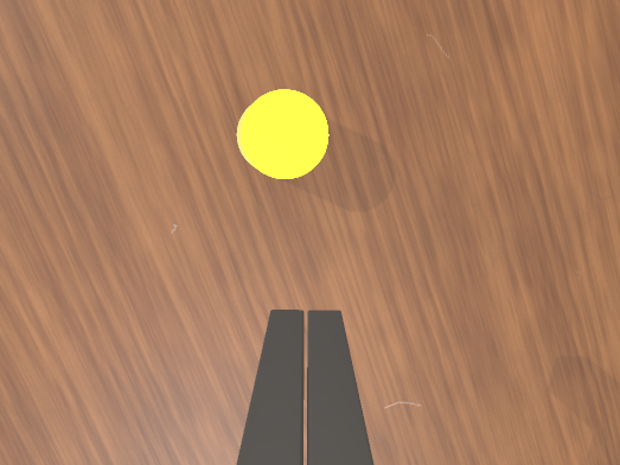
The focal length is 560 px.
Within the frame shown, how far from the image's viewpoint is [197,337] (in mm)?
243

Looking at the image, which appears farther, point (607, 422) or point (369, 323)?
point (607, 422)

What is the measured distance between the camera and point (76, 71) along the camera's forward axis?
0.711 ft

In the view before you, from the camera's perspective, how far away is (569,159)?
258 millimetres

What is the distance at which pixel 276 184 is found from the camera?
0.779 feet

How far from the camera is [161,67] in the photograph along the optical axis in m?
0.222

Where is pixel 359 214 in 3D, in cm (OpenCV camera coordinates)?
(2.2, -0.8, 24.6)

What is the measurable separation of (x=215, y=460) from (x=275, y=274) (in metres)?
0.091

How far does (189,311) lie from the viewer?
0.240 meters

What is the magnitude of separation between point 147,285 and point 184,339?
0.095 ft

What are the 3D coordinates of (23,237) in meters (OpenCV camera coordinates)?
(-0.117, 0.002, 0.224)

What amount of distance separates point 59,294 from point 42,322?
14mm

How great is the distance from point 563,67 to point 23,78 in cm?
22.8

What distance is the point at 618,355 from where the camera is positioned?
0.280m

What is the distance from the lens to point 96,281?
0.231 m

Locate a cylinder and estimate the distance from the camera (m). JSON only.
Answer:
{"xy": [283, 134], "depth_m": 0.198}
